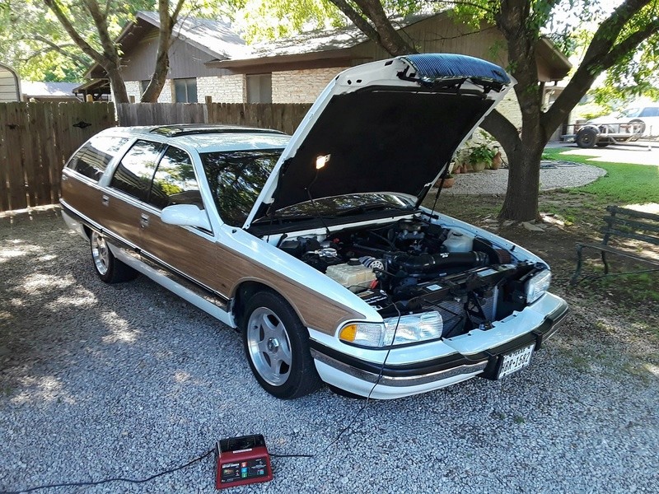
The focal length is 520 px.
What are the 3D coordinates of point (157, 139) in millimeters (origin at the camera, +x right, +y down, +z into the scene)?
(-1550, -970, 4699)

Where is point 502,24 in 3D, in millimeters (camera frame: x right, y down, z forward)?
(2373, -3050, 7125)

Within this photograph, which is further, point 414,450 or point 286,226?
point 286,226

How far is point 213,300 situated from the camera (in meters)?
3.90

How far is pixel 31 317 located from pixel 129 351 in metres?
1.31

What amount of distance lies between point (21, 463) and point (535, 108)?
24.5ft

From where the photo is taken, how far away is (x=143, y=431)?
319 cm

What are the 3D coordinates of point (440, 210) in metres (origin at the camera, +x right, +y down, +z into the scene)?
(2.08, -0.69, 9.77)

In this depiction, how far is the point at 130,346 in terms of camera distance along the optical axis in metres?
4.26

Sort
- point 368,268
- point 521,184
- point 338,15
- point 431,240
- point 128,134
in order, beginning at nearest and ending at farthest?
1. point 368,268
2. point 431,240
3. point 128,134
4. point 521,184
5. point 338,15

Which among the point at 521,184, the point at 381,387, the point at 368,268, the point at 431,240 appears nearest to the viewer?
the point at 381,387

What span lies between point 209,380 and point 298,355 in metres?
0.90

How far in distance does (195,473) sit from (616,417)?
8.85ft

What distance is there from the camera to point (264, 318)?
3559mm

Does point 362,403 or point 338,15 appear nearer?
point 362,403

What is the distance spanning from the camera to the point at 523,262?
3.90 m

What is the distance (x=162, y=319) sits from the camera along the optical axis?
15.6 ft

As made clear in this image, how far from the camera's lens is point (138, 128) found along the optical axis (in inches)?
209

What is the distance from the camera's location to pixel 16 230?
7926 millimetres

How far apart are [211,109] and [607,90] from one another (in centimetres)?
690

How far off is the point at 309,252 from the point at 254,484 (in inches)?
61.0

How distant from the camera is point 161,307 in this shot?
5023 millimetres

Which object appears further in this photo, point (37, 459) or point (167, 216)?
point (167, 216)
